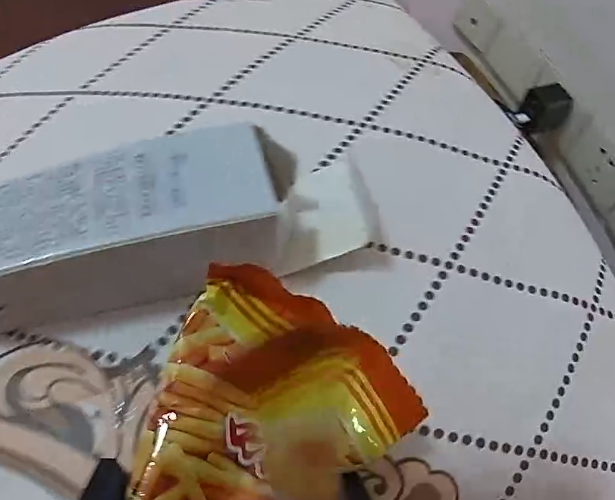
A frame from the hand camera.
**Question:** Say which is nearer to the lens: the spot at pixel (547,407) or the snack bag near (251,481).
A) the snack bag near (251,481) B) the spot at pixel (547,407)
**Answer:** A

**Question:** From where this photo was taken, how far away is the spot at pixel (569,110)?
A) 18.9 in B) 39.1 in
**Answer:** A

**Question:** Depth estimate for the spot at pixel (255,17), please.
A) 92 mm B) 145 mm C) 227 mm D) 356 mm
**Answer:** C

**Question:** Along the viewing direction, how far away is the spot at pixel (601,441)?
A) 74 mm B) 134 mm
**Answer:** B

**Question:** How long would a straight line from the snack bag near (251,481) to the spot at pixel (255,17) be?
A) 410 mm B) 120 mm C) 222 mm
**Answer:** C

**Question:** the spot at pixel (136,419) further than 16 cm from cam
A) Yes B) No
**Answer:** B

